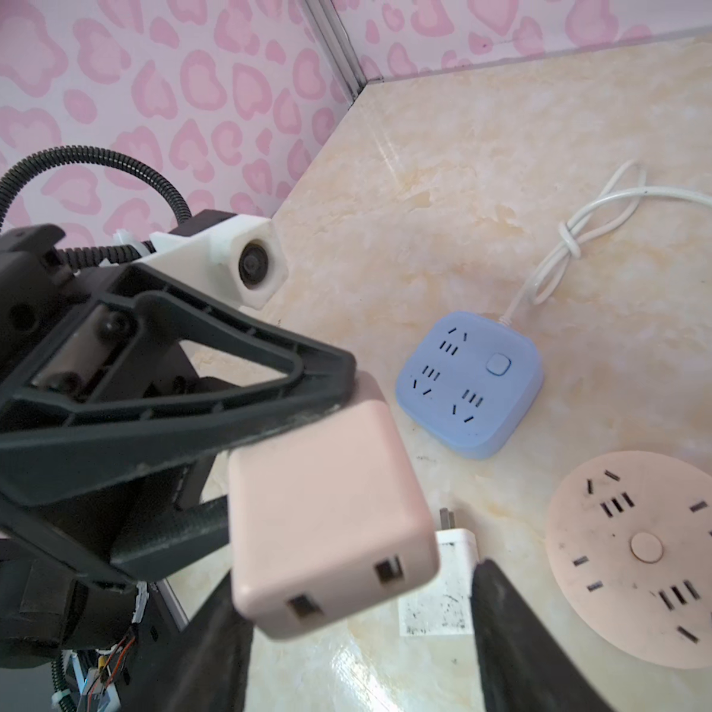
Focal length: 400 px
Along the approach direction, how far is the blue square power strip located at x=469, y=384 past the fingertips in inches? -> 8.1 in from the fingertips.
To grab the blue square power strip located at x=469, y=384, do I steer left or right? -> Pretty sure it's right.
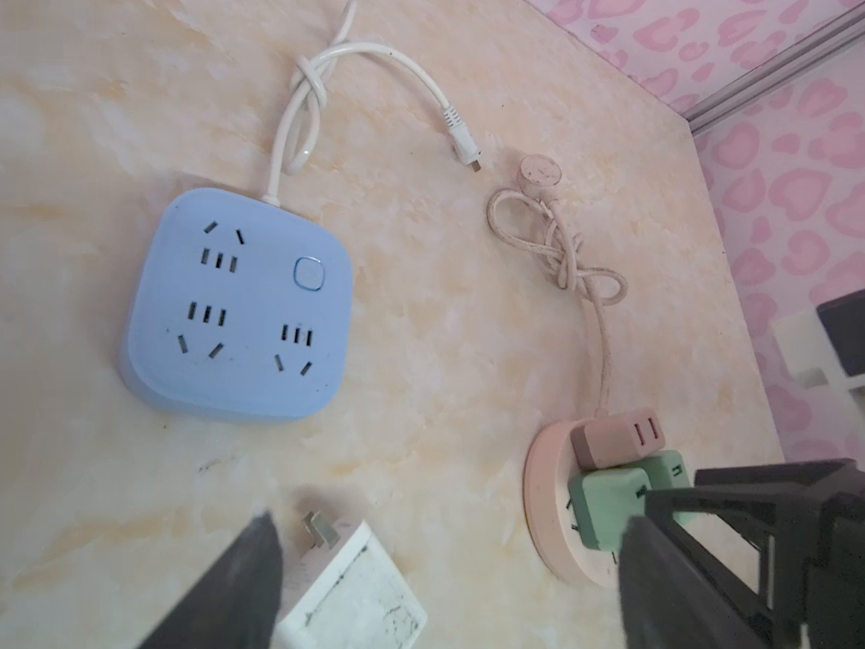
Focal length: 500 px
Along the approach direction, how far is the round power strip located at x=546, y=497 past the fingertips in inches? -> 6.3 in from the fingertips.
To grab the round power strip located at x=546, y=497, do I steer left or right? -> Pretty sure it's right.
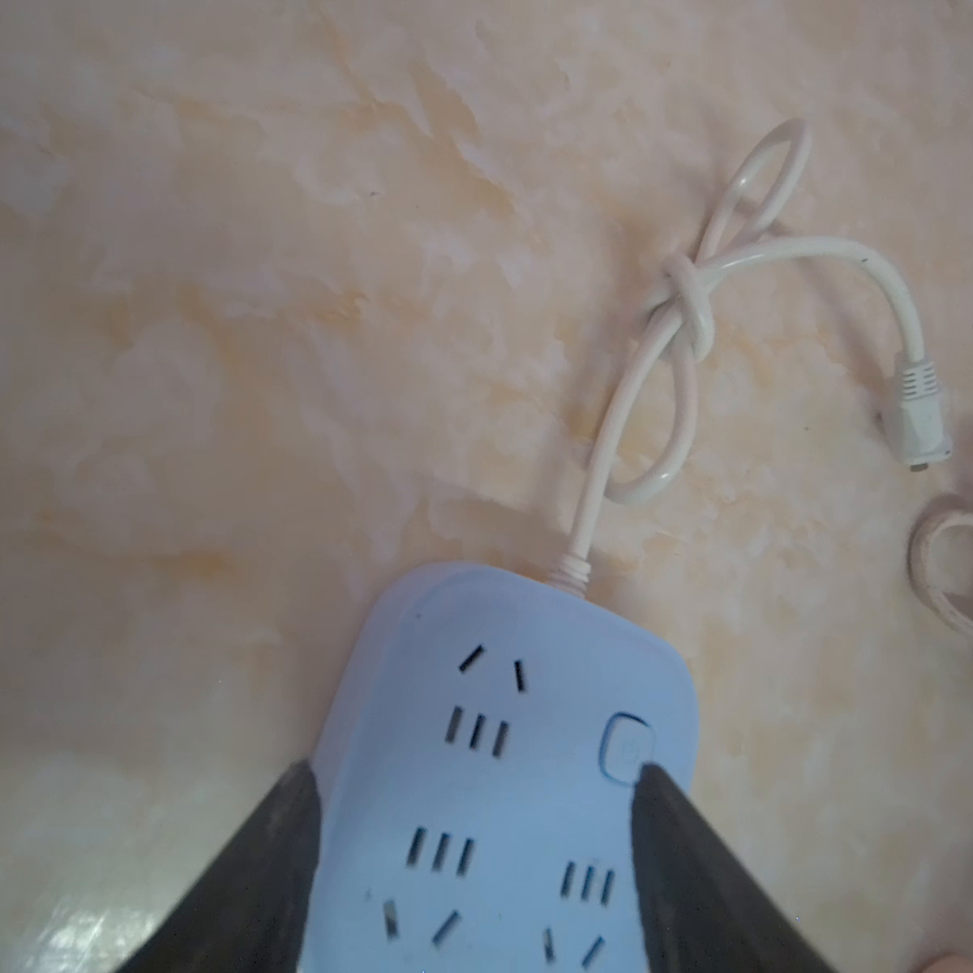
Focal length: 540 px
Along the approach direction, how far is the blue power strip past the fingertips in inches? -> 1.4 in from the fingertips.
To grab the blue power strip, do I steer left or right? -> Pretty sure it's right.
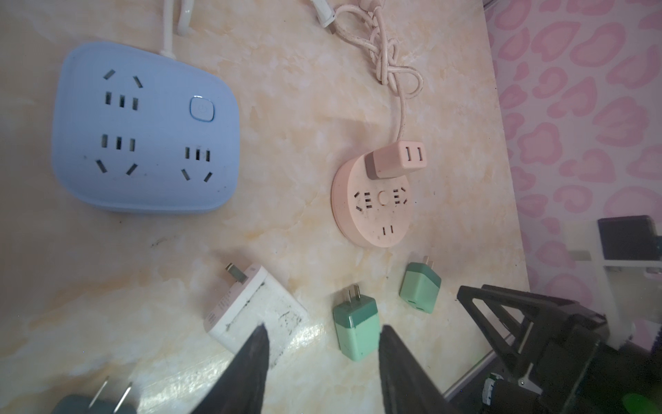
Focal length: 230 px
Along the approach direction, how far is the white plug located at x=251, y=308 past the fingertips in inches? -> 2.1 in from the fingertips.
To grab the white plug located at x=251, y=308, do I steer left or right? -> Pretty sure it's left.
